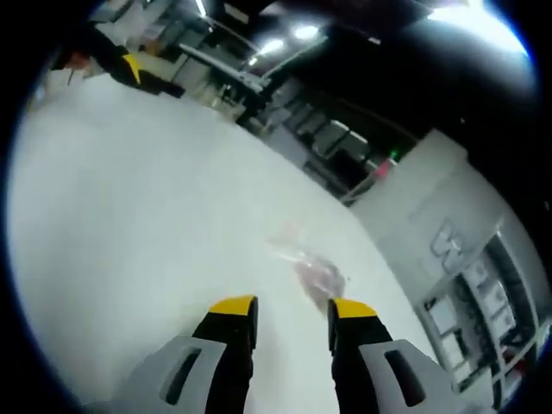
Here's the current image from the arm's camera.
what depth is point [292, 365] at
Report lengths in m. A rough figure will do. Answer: 0.12 m
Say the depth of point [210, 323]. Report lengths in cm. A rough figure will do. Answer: 7 cm
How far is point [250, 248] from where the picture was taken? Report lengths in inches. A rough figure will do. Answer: 8 in
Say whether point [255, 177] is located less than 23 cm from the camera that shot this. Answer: no
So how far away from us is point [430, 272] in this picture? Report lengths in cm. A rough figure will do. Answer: 170 cm
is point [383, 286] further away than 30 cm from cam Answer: yes
